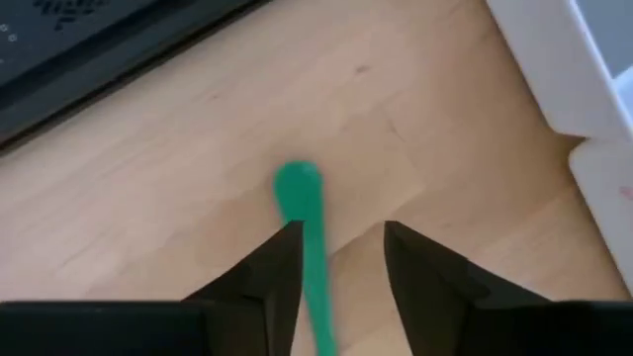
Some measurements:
Prompt: Would you say the point at <45, 148> or the point at <488, 199> is farther from the camera? Use a full sentence.
Response: Comparing how far the point at <45, 148> and the point at <488, 199> are from the camera, the farther is the point at <488, 199>.

Prompt: The point at <326, 152> is further than the point at <203, 16> by how much (inches)? Round it. Use a full sentence.
Response: The point at <326, 152> is farther from the camera than the point at <203, 16> by 1 in.

Prompt: depth of the point at <514, 23>
[inches] Round it. Use a full sentence.
Response: From the viewpoint of this photo, the point at <514, 23> is 6 in away.

Prompt: Estimate how far from the lens the point at <195, 81> is. [inches] Round it. Use a full sentence.
Response: From the viewpoint of this photo, the point at <195, 81> is 5 in away.

